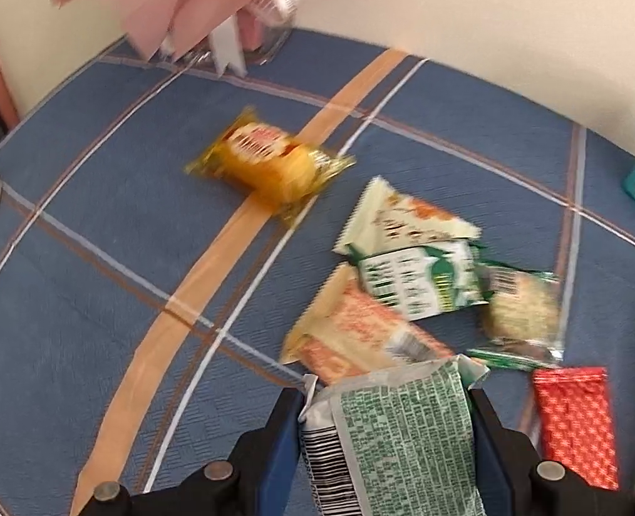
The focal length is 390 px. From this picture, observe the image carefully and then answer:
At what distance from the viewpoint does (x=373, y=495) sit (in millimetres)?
92

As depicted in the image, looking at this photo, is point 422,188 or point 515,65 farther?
point 515,65

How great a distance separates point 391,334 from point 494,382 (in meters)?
0.081

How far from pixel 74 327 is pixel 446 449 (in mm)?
254

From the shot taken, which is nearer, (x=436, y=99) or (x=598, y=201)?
(x=598, y=201)

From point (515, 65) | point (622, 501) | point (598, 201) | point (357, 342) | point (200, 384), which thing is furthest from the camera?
point (515, 65)

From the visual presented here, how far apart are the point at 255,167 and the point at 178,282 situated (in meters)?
0.091

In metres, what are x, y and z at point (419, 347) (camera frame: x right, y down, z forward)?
(0.052, 0.046, 0.188)

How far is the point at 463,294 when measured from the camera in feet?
0.676

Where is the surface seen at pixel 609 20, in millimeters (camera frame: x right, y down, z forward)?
(277, -259, 252)

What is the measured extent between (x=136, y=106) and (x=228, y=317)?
28.0 cm

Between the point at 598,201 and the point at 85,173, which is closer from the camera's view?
the point at 598,201

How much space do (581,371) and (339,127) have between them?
0.273m

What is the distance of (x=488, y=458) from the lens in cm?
7.6

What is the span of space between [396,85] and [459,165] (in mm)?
126

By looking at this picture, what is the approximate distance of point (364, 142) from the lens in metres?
0.314

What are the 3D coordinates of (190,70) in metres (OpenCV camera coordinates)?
(-0.154, -0.219, 0.395)

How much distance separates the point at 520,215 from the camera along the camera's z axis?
0.273 m

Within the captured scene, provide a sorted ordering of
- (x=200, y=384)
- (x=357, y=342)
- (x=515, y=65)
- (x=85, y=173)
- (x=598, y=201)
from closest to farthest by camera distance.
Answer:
(x=357, y=342), (x=200, y=384), (x=598, y=201), (x=85, y=173), (x=515, y=65)

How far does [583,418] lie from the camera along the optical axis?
18.2cm

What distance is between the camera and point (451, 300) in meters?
0.207

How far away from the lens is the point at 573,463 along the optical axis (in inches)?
6.61

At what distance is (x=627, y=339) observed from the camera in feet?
0.705
